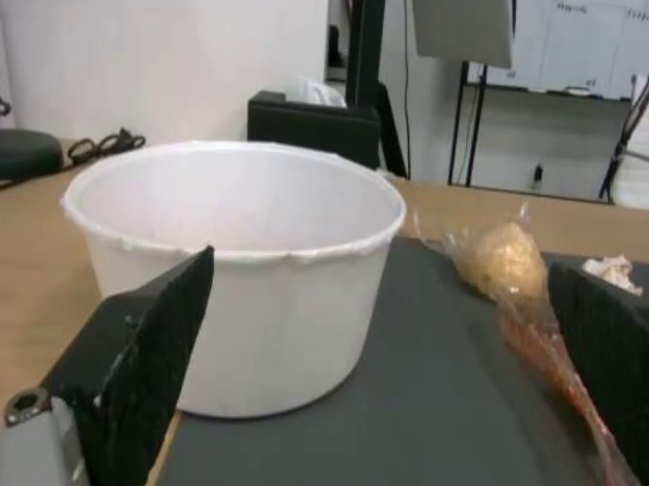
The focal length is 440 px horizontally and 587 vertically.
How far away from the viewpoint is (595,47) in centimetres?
267.5

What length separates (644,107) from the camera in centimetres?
221.5

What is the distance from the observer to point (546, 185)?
307.6 cm

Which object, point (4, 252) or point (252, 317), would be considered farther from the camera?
point (4, 252)

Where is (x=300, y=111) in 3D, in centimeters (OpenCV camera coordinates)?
(-3.4, -14.7, 66.5)

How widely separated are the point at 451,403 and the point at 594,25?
3034mm

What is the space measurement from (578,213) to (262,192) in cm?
58.8

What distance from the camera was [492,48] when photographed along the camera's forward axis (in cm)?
172.4

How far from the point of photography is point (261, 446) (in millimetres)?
260

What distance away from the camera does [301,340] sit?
0.26 meters

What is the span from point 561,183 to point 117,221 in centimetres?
333.0

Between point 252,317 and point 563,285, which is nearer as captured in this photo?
point 563,285

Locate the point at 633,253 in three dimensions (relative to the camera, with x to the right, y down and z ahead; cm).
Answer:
(44.1, 1.1, 59.6)

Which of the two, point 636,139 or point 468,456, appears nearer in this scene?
point 468,456

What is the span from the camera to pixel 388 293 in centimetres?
43.2

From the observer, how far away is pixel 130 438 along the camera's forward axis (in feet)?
0.28

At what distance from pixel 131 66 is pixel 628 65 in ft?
9.97
